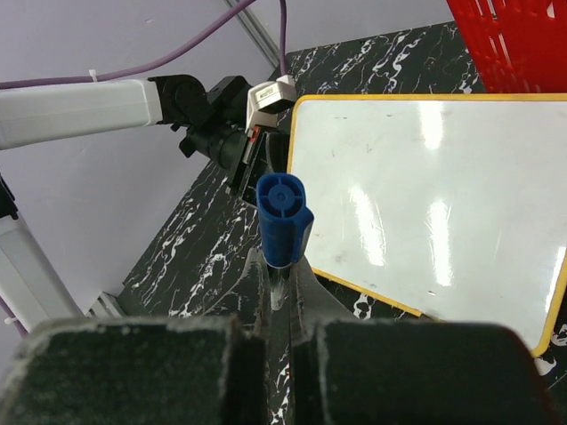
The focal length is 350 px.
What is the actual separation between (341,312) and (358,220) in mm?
301

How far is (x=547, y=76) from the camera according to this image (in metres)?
0.289

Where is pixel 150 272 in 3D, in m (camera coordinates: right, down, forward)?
(-0.272, 0.123, 0.715)

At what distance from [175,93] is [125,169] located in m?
0.394

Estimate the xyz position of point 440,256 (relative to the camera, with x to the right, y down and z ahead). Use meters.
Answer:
(0.145, 0.041, 0.320)

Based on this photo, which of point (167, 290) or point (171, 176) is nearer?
point (167, 290)

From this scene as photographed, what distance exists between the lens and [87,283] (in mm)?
759

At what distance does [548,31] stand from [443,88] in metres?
0.289

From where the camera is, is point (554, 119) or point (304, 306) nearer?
point (304, 306)

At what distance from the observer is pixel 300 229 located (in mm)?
102

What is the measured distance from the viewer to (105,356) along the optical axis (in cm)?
3.2

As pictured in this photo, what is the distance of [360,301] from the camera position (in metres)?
0.416

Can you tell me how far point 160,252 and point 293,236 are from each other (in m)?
0.689

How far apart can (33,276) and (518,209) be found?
0.494 metres

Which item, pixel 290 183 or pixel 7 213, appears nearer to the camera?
pixel 290 183

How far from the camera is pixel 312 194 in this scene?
0.421 m

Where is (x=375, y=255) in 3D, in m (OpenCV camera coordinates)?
(0.096, 0.045, 0.364)

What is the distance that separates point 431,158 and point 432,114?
4.0cm

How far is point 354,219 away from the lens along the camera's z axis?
14.92 inches

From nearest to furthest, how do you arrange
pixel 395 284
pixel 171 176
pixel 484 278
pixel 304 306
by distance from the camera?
pixel 304 306 → pixel 484 278 → pixel 395 284 → pixel 171 176

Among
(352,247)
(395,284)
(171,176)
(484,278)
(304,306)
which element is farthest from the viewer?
(171,176)

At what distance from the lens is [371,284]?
37.0 cm

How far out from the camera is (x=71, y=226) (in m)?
0.716
